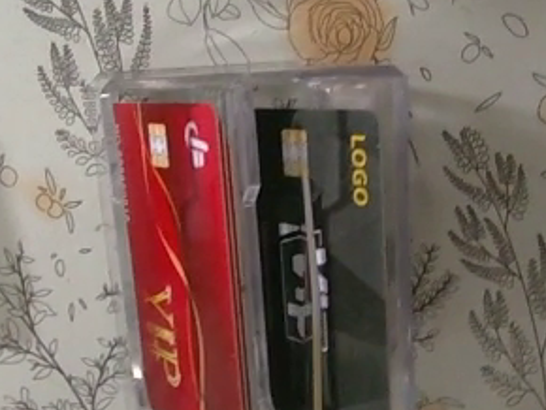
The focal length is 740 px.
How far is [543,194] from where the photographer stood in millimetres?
208

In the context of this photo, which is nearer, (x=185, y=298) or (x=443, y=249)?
(x=185, y=298)

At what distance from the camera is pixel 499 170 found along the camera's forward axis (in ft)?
0.681

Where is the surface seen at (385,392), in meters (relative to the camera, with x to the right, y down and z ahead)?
(0.026, 0.043, 0.167)

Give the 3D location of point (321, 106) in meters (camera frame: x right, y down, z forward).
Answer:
(0.010, -0.021, 0.159)

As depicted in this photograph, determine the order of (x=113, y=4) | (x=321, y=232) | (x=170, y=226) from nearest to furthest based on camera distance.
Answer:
(x=321, y=232), (x=170, y=226), (x=113, y=4)

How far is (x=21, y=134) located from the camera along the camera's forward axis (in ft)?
0.713

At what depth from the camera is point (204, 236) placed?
0.176m

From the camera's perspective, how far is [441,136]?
0.207 metres

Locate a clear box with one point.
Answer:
(268, 85)

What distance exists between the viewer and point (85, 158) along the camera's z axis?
0.217 m

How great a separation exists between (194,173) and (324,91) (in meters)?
0.038

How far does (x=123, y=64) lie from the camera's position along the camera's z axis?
21.1 centimetres

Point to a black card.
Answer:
(356, 309)

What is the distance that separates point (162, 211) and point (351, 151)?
0.056 m

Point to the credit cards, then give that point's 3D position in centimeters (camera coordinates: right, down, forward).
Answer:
(200,284), at (-1.8, 2.0, 18.1)

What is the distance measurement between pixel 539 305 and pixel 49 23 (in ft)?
0.536

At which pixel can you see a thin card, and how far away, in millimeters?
[302, 318], 171 millimeters

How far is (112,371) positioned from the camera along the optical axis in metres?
0.230

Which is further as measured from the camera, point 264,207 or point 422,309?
point 422,309

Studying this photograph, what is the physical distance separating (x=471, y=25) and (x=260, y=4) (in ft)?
0.191
